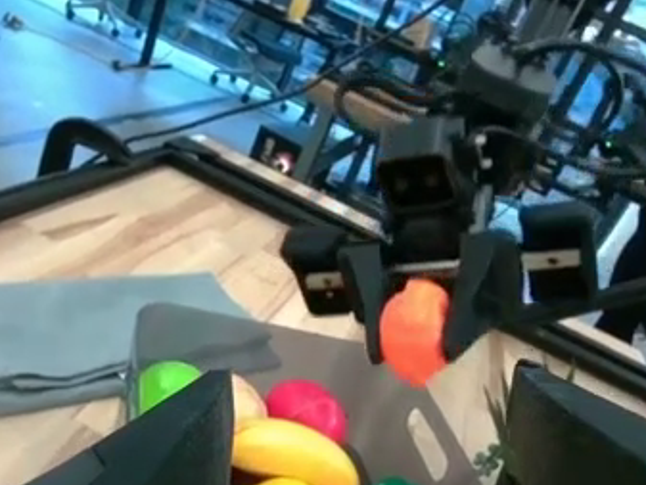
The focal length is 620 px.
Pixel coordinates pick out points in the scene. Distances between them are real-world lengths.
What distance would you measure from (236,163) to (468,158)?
579mm

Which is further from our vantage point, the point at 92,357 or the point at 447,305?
the point at 92,357

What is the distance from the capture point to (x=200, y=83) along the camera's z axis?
4.845 meters

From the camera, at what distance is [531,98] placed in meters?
0.398

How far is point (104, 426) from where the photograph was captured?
378 millimetres

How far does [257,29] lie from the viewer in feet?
14.939

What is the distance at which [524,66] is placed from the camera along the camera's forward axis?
408mm

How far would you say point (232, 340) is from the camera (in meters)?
0.405

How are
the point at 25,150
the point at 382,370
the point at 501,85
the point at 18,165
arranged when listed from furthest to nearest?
1. the point at 25,150
2. the point at 18,165
3. the point at 382,370
4. the point at 501,85

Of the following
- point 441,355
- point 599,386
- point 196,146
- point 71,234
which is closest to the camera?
point 441,355

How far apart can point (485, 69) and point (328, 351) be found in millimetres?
211

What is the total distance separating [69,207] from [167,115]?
347.1 cm

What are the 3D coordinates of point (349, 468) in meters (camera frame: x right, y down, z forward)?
(0.016, 0.135, 0.362)

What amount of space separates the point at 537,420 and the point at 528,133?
35.5cm

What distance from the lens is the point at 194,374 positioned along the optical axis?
33.9 cm

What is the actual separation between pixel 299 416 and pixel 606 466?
0.324 meters

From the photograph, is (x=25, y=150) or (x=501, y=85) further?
(x=25, y=150)

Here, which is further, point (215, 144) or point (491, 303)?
point (215, 144)

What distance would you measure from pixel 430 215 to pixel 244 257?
0.329 m

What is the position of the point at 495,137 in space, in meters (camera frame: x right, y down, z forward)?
(0.112, -0.068, 0.412)

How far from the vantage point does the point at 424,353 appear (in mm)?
317

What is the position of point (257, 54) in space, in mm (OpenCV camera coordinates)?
(-477, -1357, 4600)

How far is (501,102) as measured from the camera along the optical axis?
40.4cm
